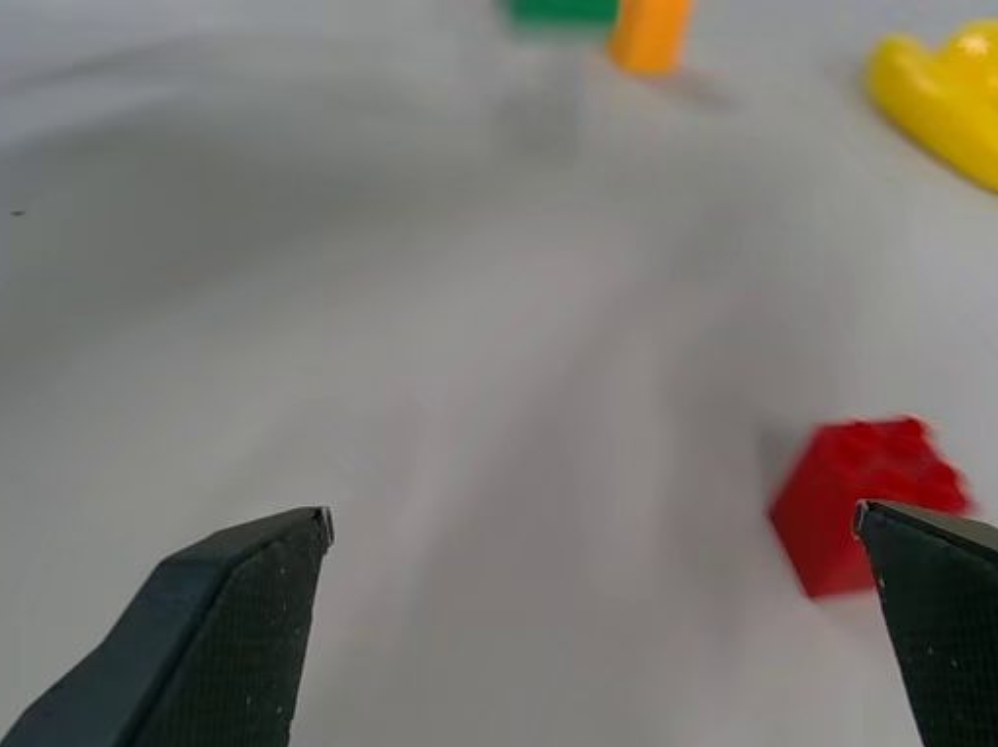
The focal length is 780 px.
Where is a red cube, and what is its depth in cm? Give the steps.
Pixel: (854, 460)
Edge pixels: (789, 552), (930, 440)
Apparent size = √((930 − 789)² + (552 − 440)²) = 180 px
Real size ≈ 4.6 cm
Distance = focal length × real size / apparent size = 780 × 4.6 / 180 = 19.9 cm
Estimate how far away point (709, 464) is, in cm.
23.2
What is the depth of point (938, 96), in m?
0.41
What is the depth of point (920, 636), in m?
0.09
